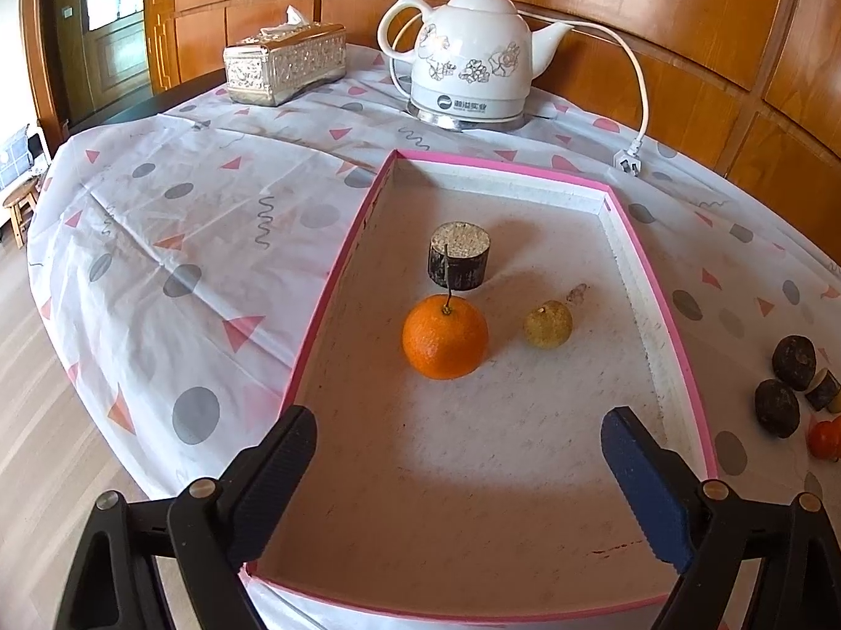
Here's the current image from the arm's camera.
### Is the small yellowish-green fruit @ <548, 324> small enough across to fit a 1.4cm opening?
no

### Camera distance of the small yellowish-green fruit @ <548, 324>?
It's 18.9cm away.

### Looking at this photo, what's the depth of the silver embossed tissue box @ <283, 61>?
About 40.1cm from the camera.

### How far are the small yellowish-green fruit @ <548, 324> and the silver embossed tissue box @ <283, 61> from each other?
About 48.9cm apart.

